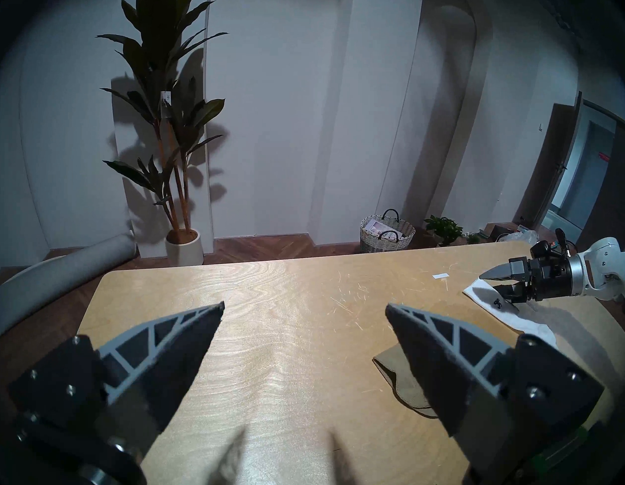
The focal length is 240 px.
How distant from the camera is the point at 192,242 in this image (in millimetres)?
1431

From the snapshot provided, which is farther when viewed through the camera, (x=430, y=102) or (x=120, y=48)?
(x=430, y=102)

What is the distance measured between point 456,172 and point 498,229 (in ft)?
4.006

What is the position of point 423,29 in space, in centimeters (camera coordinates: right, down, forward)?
(84.9, -161.0, 151.5)

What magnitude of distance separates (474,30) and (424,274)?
8.164ft

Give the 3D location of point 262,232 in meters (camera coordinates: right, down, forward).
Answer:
(-0.421, -0.081, 2.015)

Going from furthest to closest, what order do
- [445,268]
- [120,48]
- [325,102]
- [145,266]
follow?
[325,102]
[145,266]
[120,48]
[445,268]

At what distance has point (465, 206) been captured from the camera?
2.427m

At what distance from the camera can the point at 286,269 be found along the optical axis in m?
0.471

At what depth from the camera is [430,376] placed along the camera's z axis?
76mm

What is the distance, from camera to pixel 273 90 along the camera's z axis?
1470mm

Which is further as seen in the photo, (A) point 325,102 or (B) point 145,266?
(A) point 325,102

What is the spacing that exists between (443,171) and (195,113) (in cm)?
218.7

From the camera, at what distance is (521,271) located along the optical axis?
1.236 ft

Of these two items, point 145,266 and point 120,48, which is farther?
point 145,266

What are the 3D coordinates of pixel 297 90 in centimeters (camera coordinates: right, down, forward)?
(-9.9, -100.2, 151.2)

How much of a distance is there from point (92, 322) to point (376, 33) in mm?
1858

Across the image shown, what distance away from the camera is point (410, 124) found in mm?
1916

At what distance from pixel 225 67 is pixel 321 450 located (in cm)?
175.3

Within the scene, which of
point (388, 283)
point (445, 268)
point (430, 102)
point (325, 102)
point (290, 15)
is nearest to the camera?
point (388, 283)

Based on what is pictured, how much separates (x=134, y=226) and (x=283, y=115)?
122.8 centimetres

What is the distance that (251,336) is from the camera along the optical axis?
0.333 metres

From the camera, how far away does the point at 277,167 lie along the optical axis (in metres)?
1.757
